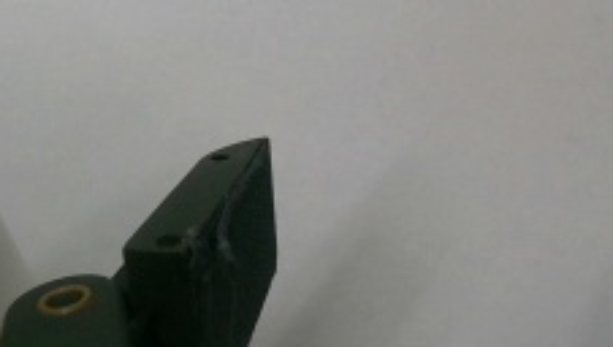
camera range to pixel (321, 25) - 7.8 in
camera range to pixel (104, 128) - 6.6 in
camera range to pixel (33, 210) - 6.0 in
camera range to pixel (410, 120) - 7.1 in
camera range to pixel (117, 245) - 5.9 in
camera range to pixel (340, 120) - 7.0 in
distance from pixel (117, 245) to pixel (321, 25) - 3.8 in
pixel (337, 188) depth from viewpoint - 6.5 in
